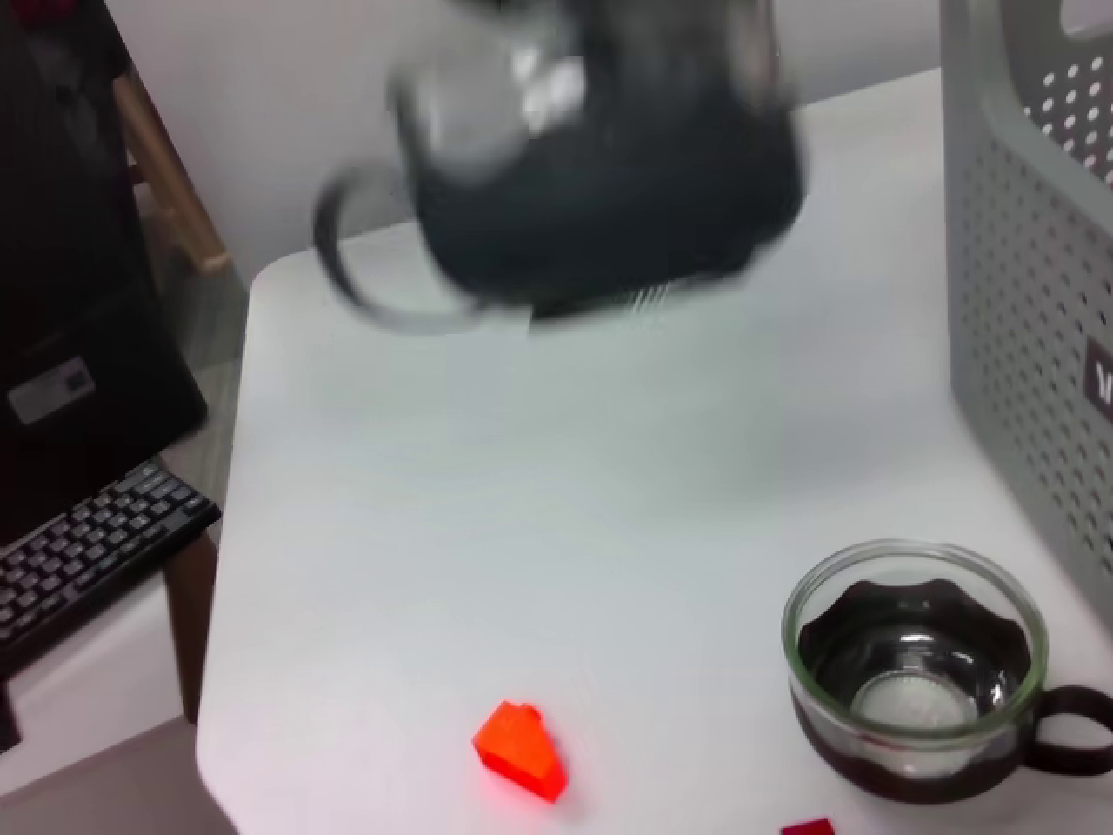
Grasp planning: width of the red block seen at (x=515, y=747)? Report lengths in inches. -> 0.8 inches
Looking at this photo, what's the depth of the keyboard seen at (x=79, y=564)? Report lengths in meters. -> 0.777 meters
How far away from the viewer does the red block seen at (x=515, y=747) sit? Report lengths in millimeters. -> 349 millimeters
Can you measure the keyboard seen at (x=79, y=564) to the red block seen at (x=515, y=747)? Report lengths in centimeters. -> 54.7 centimeters
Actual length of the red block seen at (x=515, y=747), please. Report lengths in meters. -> 0.032 meters
